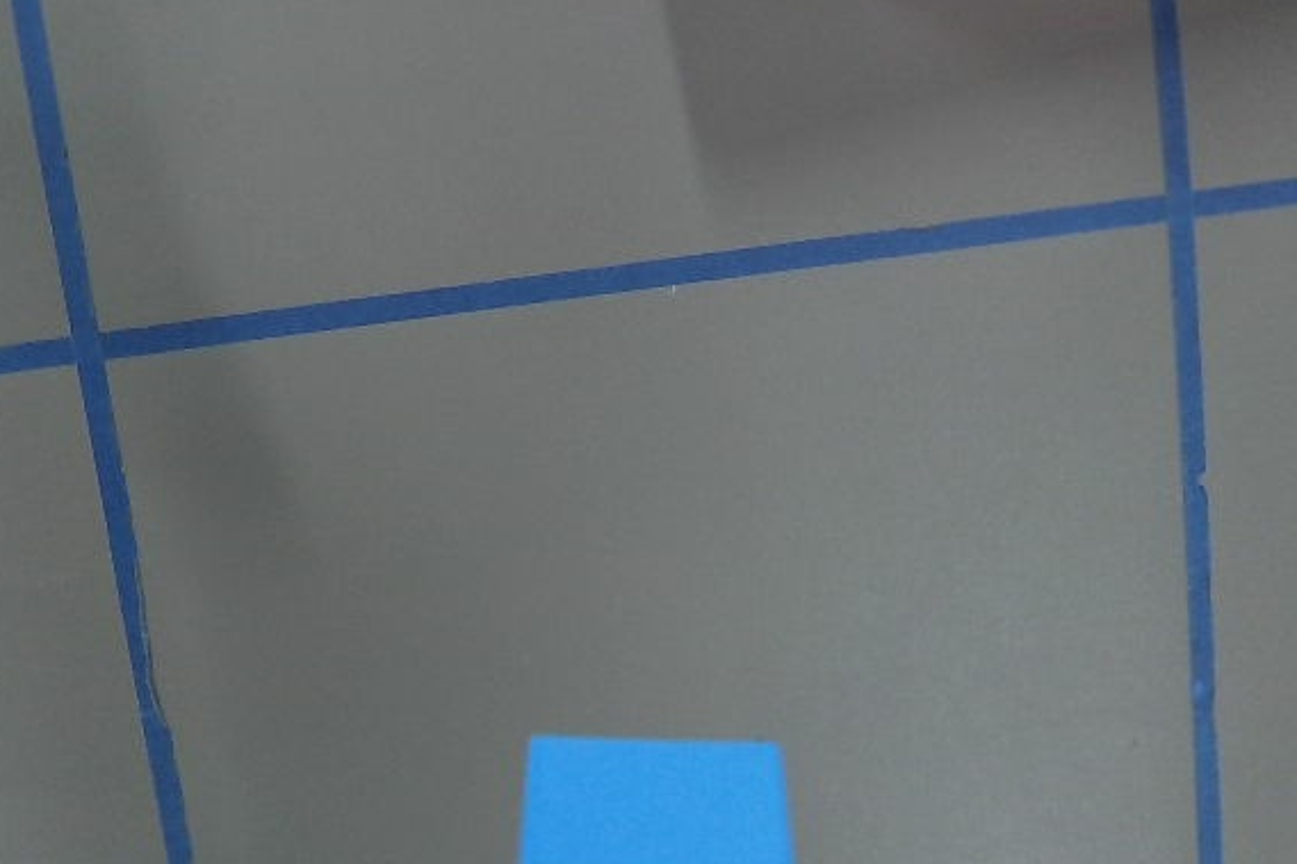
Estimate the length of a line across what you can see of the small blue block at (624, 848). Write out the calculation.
True size ≈ 3.5 cm
Edges: (523, 848), (792, 848)
Size in pixels = 792 - 523 = 269 px
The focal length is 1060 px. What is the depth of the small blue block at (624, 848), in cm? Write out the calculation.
Depth = focal length × true size / size in pixels = 1060 × 3.5 / 269 = 13.8 cm
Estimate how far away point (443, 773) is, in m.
0.403
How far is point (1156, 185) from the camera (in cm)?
38.8
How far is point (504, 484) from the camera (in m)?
0.391
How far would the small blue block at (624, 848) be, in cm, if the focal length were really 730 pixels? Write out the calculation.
Depth = focal length × true size / size in pixels = 730 × 3.5 / 269 = 9.5 cm
